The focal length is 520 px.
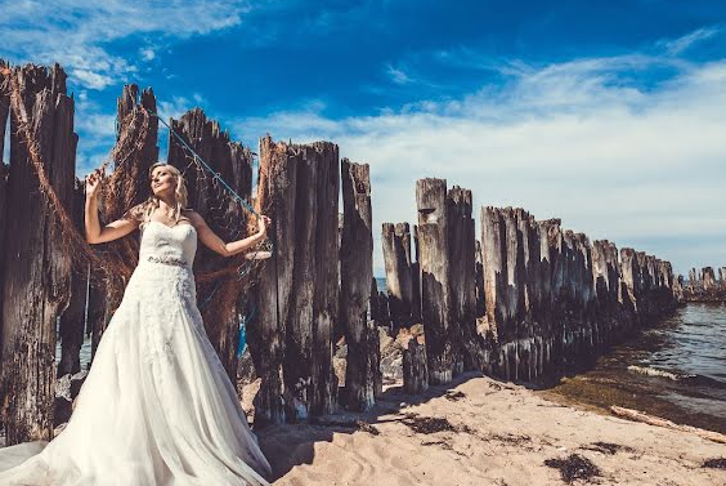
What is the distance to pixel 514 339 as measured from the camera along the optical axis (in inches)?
390

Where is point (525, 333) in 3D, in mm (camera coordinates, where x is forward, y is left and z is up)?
(10388, -2976, -1672)

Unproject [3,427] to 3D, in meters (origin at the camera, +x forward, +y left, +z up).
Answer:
(3.62, 2.71, -1.39)

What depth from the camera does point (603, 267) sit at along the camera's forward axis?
60.3ft

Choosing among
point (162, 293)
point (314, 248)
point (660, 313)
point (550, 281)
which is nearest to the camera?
point (162, 293)

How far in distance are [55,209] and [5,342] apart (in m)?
1.03

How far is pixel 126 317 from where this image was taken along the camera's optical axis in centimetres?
379

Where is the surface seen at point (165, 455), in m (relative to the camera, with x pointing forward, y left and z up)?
(3.37, 1.33, -1.42)

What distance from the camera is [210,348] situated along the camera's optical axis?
161 inches

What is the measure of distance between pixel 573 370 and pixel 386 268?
5379 mm

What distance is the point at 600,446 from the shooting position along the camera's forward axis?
213 inches

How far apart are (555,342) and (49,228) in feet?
35.8

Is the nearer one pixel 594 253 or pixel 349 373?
pixel 349 373

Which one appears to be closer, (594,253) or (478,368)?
(478,368)

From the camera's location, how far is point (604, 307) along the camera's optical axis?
17519 mm

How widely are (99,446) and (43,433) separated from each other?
32.9 inches

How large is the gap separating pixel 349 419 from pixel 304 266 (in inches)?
66.2

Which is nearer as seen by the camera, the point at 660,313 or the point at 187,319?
the point at 187,319

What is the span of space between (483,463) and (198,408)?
2476mm

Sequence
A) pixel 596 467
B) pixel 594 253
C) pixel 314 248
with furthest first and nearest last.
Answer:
pixel 594 253
pixel 314 248
pixel 596 467

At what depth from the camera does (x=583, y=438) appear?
5669 mm

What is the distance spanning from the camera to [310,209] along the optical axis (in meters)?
5.59

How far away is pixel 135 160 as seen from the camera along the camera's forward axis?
4196 millimetres
